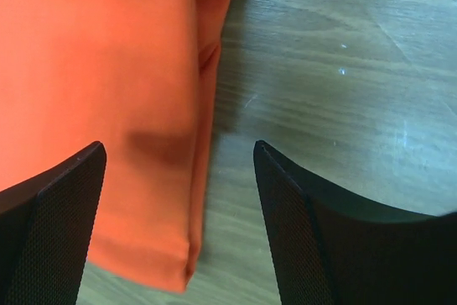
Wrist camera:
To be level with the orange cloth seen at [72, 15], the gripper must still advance 4.6 cm.
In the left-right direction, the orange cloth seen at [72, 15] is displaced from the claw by 4.7 cm to the left.
